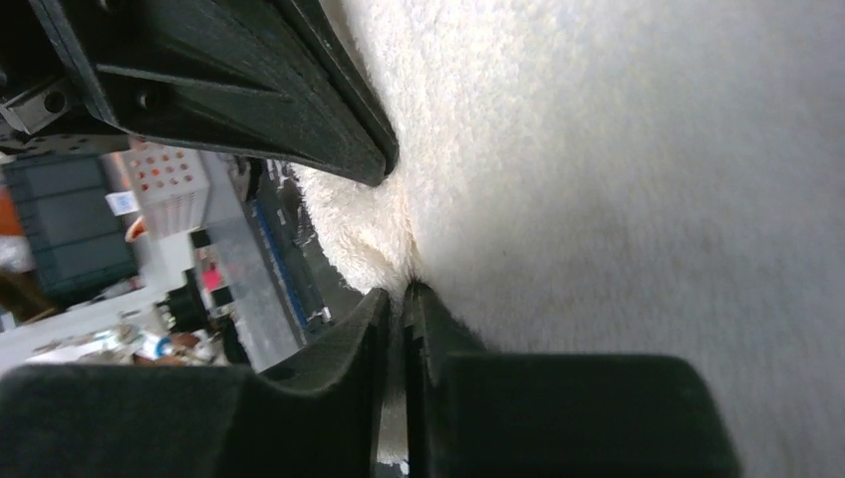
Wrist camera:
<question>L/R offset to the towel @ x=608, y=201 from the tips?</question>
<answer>Right 44 millimeters.</answer>
